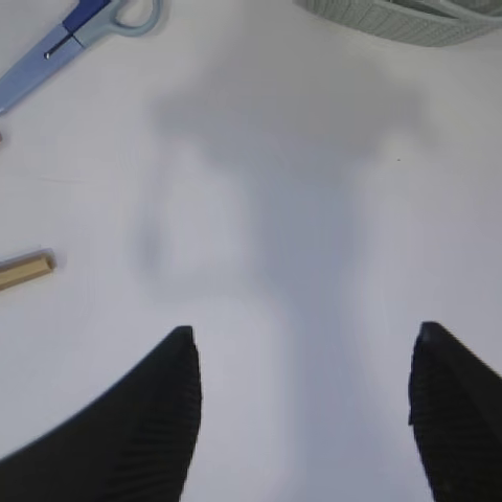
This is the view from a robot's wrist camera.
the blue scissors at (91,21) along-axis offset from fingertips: 23 cm
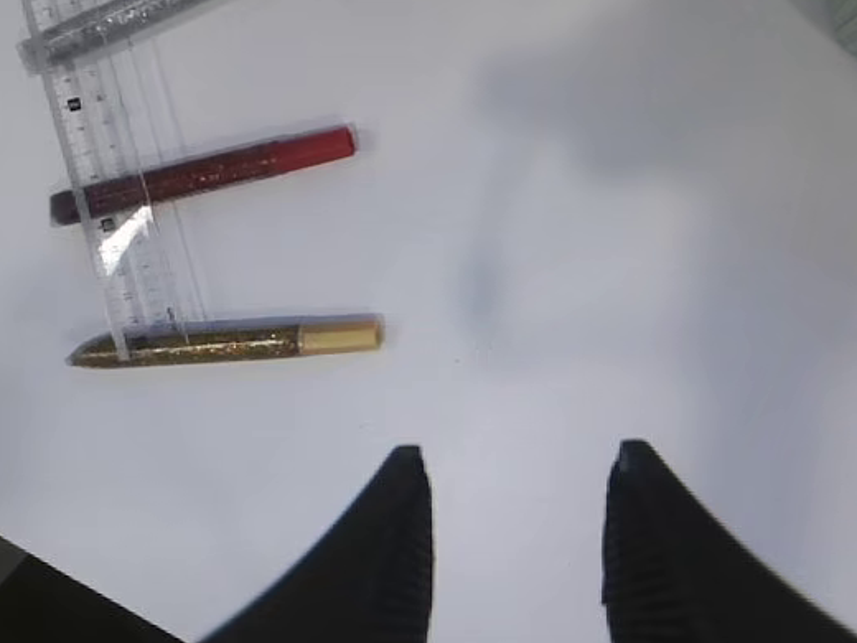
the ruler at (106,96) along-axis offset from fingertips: 25 cm
